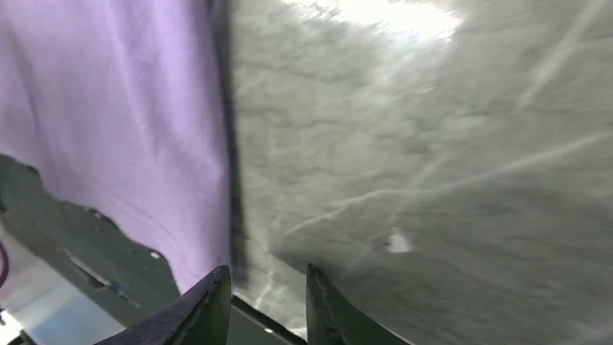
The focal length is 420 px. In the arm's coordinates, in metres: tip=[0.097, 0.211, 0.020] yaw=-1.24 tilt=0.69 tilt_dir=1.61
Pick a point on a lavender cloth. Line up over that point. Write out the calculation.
Lavender cloth: pixel (81, 71)
Going straight down, the gripper lands at: (286, 258)
Gap right in the picture ~ -0.099 m
Gap up in the picture ~ 0.051 m
Picture right, in the arm's axes = (cos(yaw), sin(yaw)) = (cos(-1.24), sin(-1.24)) = (0.325, -0.946)
Picture up, in the arm's axes = (-sin(yaw), cos(yaw)) = (0.946, 0.325)
Move = gap right * picture right + gap up * picture up = -0.099 * (0.325, -0.946) + 0.051 * (0.946, 0.325) = (0.016, 0.110) m
Goal = tip + move = (0.097, 0.211) + (0.016, 0.110) = (0.113, 0.321) m
Length of the move = sqrt(0.016**2 + 0.110**2) = 0.111 m
Lined up already (within 0.02 m)? 0.111 >= 0.02, so no
